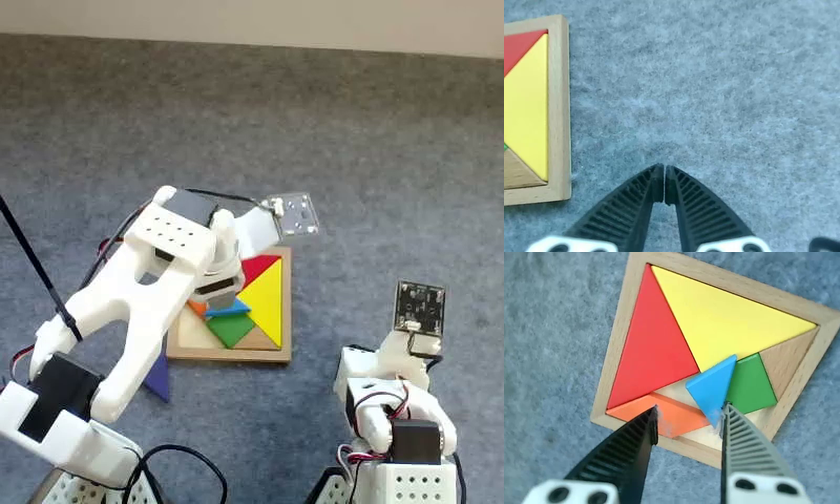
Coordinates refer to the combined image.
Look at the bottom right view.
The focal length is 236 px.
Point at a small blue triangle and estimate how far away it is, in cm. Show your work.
Pixel: (714, 388)
Edges: (687, 381), (727, 392)
Size in the image = √((727 - 687)² + (392 - 381)²) = 41 px
Physical size ≈ 2.4 cm
Depth = focal length · physical size / size in the image = 236 · 2.4 / 41 = 13.8 cm
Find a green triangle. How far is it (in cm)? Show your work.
Pixel: (750, 384)
Edges: (728, 393), (768, 378)
Size in the image = √((768 - 728)² + (393 - 378)²) = 43 px
Physical size ≈ 2.4 cm
Depth = focal length · physical size / size in the image = 236 · 2.4 / 43 = 13.2 cm
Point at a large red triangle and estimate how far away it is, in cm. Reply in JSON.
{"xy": [653, 346], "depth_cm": 14.1}
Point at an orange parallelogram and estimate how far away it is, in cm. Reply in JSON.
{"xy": [674, 416], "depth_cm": 15.3}
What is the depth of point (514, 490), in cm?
20.4
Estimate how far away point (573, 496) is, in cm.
7.1
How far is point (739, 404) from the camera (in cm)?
14.5
